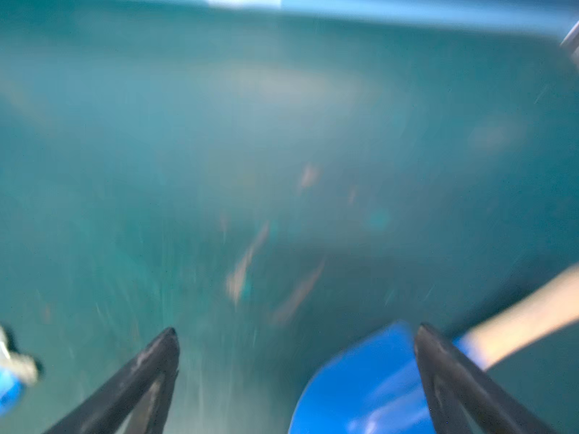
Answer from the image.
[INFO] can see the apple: No.
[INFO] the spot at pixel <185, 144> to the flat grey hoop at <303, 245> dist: No flat grey hoop in view.
